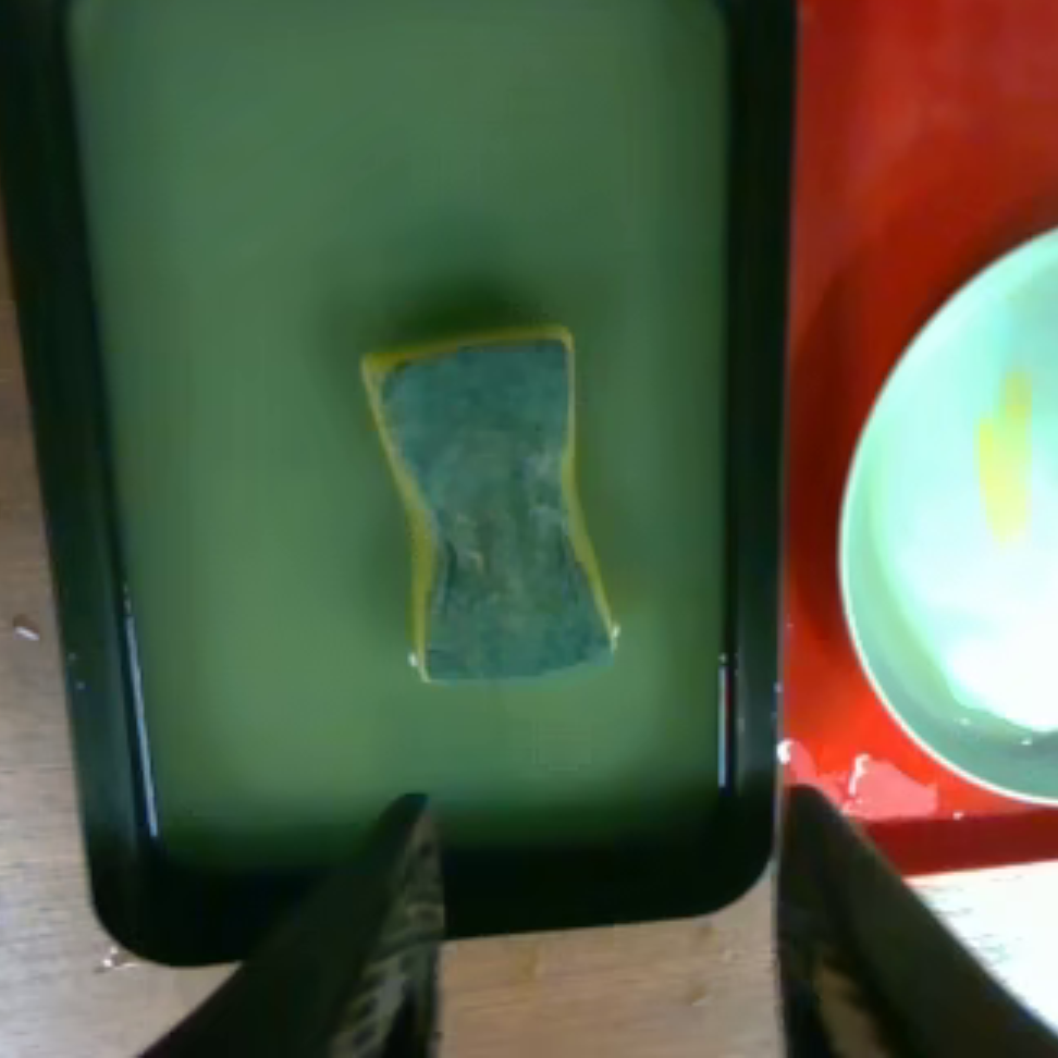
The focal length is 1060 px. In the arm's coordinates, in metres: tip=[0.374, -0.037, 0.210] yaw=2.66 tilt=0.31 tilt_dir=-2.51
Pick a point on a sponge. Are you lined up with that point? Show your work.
Sponge: pixel (471, 400)
Spot straight below the gripper: (517, 470)
Gap right in the image ≈ -0.012 m
Gap up in the image ≈ 0.019 m
Image right, in the arm's axes = (cos(yaw), sin(yaw)) = (cos(2.66), sin(2.66)) = (-0.886, 0.463)
Image up, in the arm's axes = (-sin(yaw), cos(yaw)) = (-0.463, -0.886)
Move = gap right × image right + gap up × image up = -0.012 × (-0.886, 0.463) + 0.019 × (-0.463, -0.886) = (0.002, -0.022) m
Goal = tip + move = (0.374, -0.037) + (0.002, -0.022) = (0.376, -0.059) m
Length of the move = √(0.002² + (-0.022)²) = 0.022 m
Lined up (within 0.02 m)? 0.022 ≥ 0.02, so no
